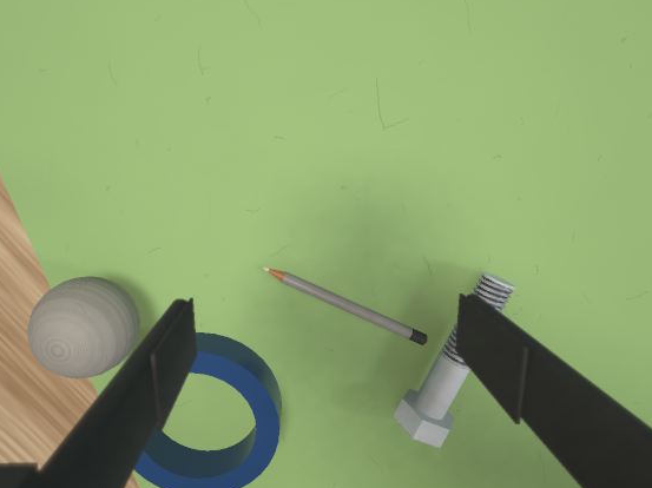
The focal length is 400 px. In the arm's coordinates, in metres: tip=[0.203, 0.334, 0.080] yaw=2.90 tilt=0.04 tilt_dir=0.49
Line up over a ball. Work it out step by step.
Ball: at (83, 327)
Where the gripper would land: (315, 234)
Offset right in the picture ≈ -0.120 m
Offset up in the picture ≈ -0.036 m
Picture right, in the arm's axes = (cos(yaw), sin(yaw)) = (cos(2.90), sin(2.90)) = (-0.971, 0.239)
Picture up, in the arm's axes = (-sin(yaw), cos(yaw)) = (-0.239, -0.971)
Move = offset right · picture right + offset up · picture up = -0.120 · (-0.971, 0.239) + (-0.036) · (-0.239, -0.971) = (0.125, 0.006) m
New position = tip + move = (0.203, 0.334) + (0.125, 0.006) = (0.328, 0.340) m
Distance to move = √(0.125² + 0.006²) = 0.125 m
Already lined up (within 0.02 m)? 0.125 ≥ 0.02, so no
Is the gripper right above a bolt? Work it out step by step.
Bolt: at (445, 377)
Where the gripper would land: (315, 234)
Offset right in the picture ≈ 0.076 m
Offset up in the picture ≈ -0.082 m
Picture right, in the arm's axes = (cos(yaw), sin(yaw)) = (cos(2.90), sin(2.90)) = (-0.971, 0.239)
Picture up, in the arm's axes = (-sin(yaw), cos(yaw)) = (-0.239, -0.971)
Move = offset right · picture right + offset up · picture up = 0.076 · (-0.971, 0.239) + (-0.082) · (-0.239, -0.971) = (-0.054, 0.098) m
New position = tip + move = (0.203, 0.334) + (-0.054, 0.098) = (0.149, 0.432) m
Distance to move = √((-0.054)² + 0.098²) = 0.112 m
Lined up (within 0.02 m)? 0.112 ≥ 0.02, so no
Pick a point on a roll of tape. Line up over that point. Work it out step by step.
Roll of tape: at (232, 460)
Where the gripper would land: (315, 234)
Offset right in the picture ≈ -0.056 m
Offset up in the picture ≈ -0.150 m
Picture right, in the arm's axes = (cos(yaw), sin(yaw)) = (cos(2.90), sin(2.90)) = (-0.971, 0.239)
Picture up, in the arm's axes = (-sin(yaw), cos(yaw)) = (-0.239, -0.971)
Move = offset right · picture right + offset up · picture up = -0.056 · (-0.971, 0.239) + (-0.150) · (-0.239, -0.971) = (0.090, 0.132) m
New position = tip + move = (0.203, 0.334) + (0.090, 0.132) = (0.293, 0.466) m
Distance to move = √(0.090² + 0.132²) = 0.160 m
Already lined up (within 0.02 m)? 0.160 ≥ 0.02, so no
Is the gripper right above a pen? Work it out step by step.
Pen: at (349, 305)
Where the gripper would land: (315, 234)
Offset right in the picture ≈ 0.020 m
Offset up in the picture ≈ -0.043 m
Picture right, in the arm's axes = (cos(yaw), sin(yaw)) = (cos(2.90), sin(2.90)) = (-0.971, 0.239)
Picture up, in the arm's axes = (-sin(yaw), cos(yaw)) = (-0.239, -0.971)
Move = offset right · picture right + offset up · picture up = 0.020 · (-0.971, 0.239) + (-0.043) · (-0.239, -0.971) = (-0.009, 0.047) m
New position = tip + move = (0.203, 0.334) + (-0.009, 0.047) = (0.194, 0.381) m
Distance to move = √((-0.009)² + 0.047²) = 0.048 m
Lined up (within 0.02 m)? 0.048 ≥ 0.02, so no
